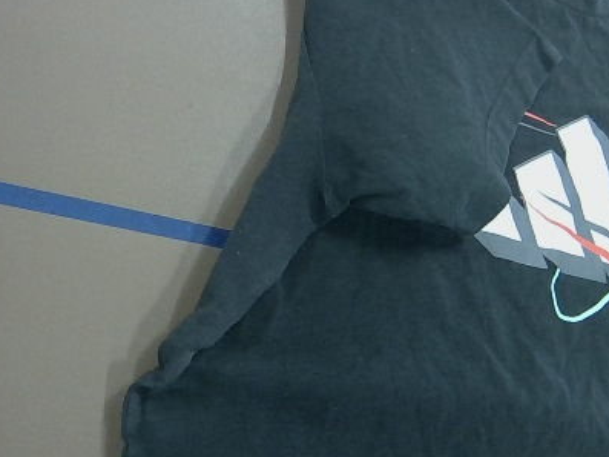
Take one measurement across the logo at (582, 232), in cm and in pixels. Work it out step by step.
True size ≈ 12.3 cm
Endpoints: (552, 123), (604, 307)
Size in pixels = √((604 - 552)² + (307 - 123)²) = 191 px
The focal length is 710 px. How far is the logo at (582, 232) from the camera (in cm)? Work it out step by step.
Depth = focal length × true size / size in pixels = 710 × 12.3 / 191 = 45.7 cm
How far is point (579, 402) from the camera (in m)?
0.422
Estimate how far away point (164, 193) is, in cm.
34.8
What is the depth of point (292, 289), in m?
0.361
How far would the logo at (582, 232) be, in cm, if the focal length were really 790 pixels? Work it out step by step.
Depth = focal length × true size / size in pixels = 790 × 12.3 / 191 = 50.9 cm
